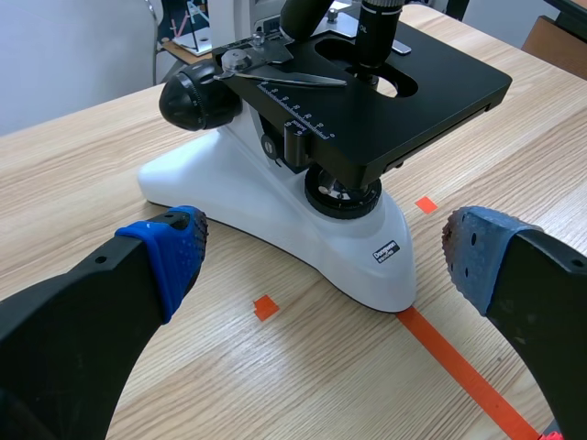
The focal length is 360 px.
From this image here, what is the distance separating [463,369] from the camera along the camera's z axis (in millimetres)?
298

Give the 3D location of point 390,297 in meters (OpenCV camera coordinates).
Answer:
(0.078, 0.059, 0.302)

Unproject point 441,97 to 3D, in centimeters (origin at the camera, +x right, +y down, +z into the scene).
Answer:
(8.5, -7.6, 21.1)

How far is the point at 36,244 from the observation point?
35.9 cm

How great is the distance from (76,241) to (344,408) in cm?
30.1

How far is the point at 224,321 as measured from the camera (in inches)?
12.46

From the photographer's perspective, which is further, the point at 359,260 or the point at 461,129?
the point at 461,129

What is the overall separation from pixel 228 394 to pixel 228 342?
4.2 centimetres

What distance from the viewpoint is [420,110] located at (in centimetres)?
20.3

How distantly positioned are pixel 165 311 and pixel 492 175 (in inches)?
17.56

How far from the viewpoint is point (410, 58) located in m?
0.23

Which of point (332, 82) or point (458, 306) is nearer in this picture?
point (332, 82)

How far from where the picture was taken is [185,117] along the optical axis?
294mm

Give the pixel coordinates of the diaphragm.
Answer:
[341,188]

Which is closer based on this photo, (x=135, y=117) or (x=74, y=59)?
(x=135, y=117)

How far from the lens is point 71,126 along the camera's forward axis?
0.47m

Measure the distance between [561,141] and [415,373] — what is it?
40.3 cm

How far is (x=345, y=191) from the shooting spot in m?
0.29
